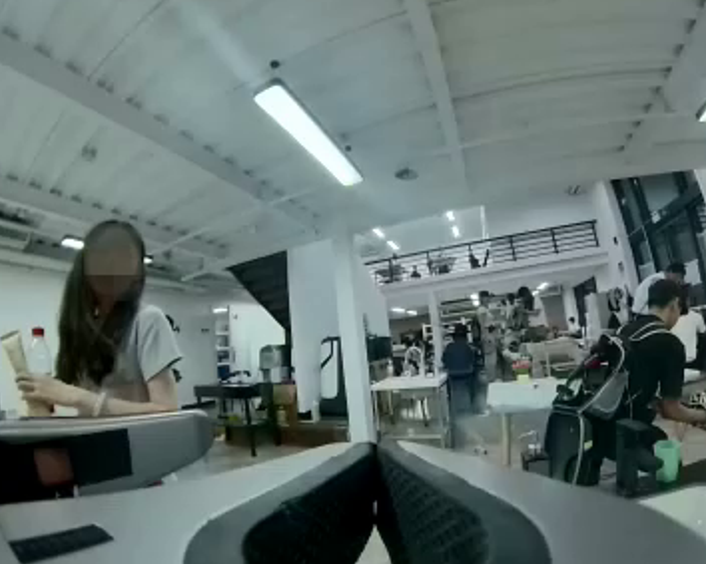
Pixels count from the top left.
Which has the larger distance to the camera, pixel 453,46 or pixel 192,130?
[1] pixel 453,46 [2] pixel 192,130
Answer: [2]
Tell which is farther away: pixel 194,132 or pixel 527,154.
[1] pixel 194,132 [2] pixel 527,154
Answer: [2]
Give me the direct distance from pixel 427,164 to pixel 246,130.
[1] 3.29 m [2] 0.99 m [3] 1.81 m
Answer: [3]
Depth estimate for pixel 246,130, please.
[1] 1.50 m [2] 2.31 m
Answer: [2]
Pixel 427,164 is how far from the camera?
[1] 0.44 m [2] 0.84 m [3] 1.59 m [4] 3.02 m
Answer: [4]
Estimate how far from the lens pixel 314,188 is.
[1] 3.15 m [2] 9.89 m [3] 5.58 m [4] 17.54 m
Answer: [1]
